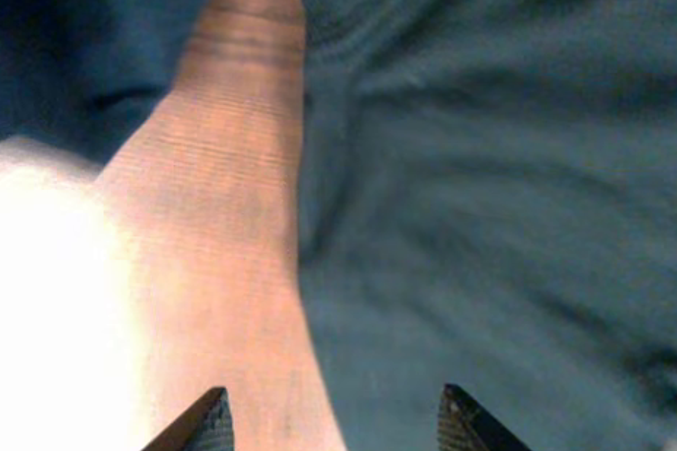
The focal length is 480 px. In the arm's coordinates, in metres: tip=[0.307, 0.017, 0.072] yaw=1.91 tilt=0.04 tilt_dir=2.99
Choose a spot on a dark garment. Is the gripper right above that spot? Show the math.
Dark garment: at (552, 181)
Where the gripper would land: (332, 242)
Error right in the picture ≈ 0.075 m
Error up in the picture ≈ 0.023 m
Picture right, in the arm's axes = (cos(yaw), sin(yaw)) = (cos(1.91), sin(1.91)) = (-0.333, 0.943)
Picture up, in the arm's axes = (-sin(yaw), cos(yaw)) = (-0.943, -0.333)
Move = error right * picture right + error up * picture up = 0.075 * (-0.333, 0.943) + 0.023 * (-0.943, -0.333) = (-0.047, 0.063) m
Target = tip + move = (0.307, 0.017) + (-0.047, 0.063) = (0.260, 0.080) m
Length of the move = sqrt((-0.047)^2 + 0.063^2) = 0.079 m
Lined up (within 0.02 m)? 0.079 >= 0.02, so no
